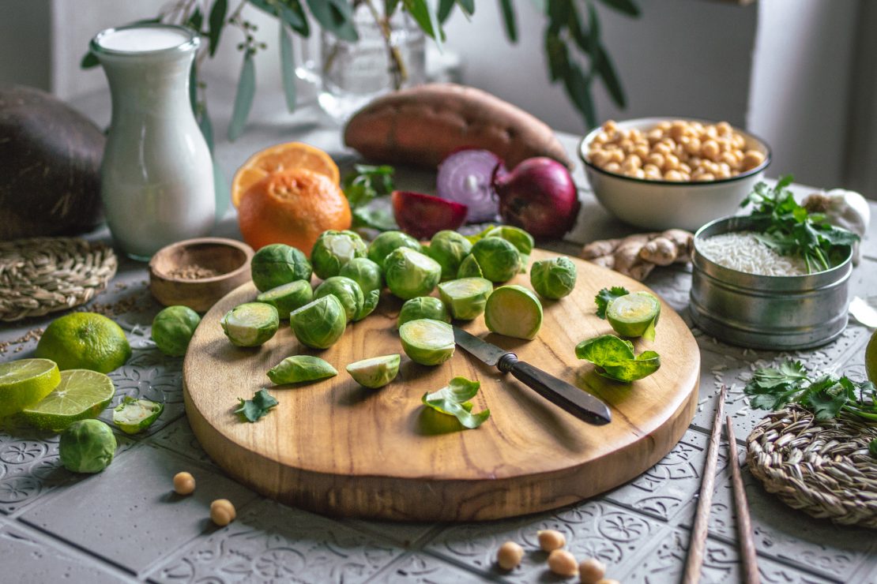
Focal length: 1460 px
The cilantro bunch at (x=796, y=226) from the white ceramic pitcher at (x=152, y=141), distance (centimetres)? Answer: About 53.3 cm
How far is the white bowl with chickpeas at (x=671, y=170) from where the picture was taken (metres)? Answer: About 1.284 m
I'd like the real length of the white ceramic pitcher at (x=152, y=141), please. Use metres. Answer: About 0.189 m
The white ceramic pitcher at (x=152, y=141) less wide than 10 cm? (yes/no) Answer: Yes
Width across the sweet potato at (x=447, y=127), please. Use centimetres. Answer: About 8.4 cm
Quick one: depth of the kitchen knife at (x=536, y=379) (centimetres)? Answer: About 100.8 cm
